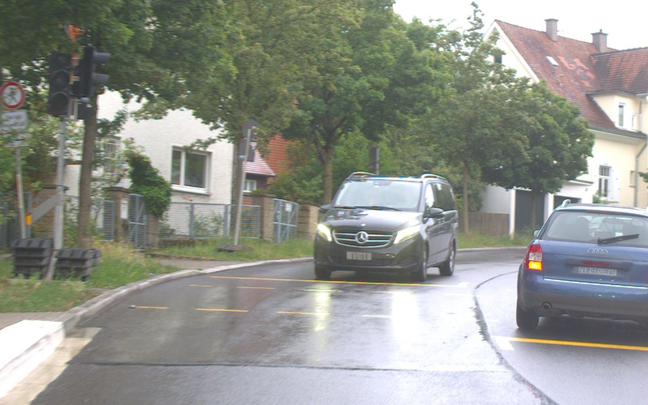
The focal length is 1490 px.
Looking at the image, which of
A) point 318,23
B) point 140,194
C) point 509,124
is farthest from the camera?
point 509,124

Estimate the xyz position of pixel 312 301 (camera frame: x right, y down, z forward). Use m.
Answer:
(-0.15, 1.24, 18.89)

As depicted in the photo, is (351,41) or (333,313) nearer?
(333,313)

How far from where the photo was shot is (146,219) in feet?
120

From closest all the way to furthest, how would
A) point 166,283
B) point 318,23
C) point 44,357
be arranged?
1. point 44,357
2. point 166,283
3. point 318,23

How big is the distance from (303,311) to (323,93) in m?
17.9

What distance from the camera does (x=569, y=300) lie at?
14.9 metres

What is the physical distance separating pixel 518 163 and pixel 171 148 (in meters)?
15.6

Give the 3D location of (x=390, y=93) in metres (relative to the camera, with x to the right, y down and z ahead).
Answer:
(1.64, -2.66, 36.80)

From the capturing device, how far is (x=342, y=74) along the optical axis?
111 ft

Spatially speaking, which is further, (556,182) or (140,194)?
(556,182)

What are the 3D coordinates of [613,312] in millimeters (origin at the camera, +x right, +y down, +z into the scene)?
(2888, 1087, 14797)

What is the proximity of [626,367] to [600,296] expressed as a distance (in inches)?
72.1

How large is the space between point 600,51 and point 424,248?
179 feet

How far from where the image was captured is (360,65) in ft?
123

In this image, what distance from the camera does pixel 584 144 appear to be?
179ft

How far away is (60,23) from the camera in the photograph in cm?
1640

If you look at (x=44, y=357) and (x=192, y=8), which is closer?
(x=44, y=357)

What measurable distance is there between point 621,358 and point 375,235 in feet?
34.6

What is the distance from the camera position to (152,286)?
1974 cm

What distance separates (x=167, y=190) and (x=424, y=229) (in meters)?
12.8

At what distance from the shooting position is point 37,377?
11036 mm

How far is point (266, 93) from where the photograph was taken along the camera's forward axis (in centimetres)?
3669
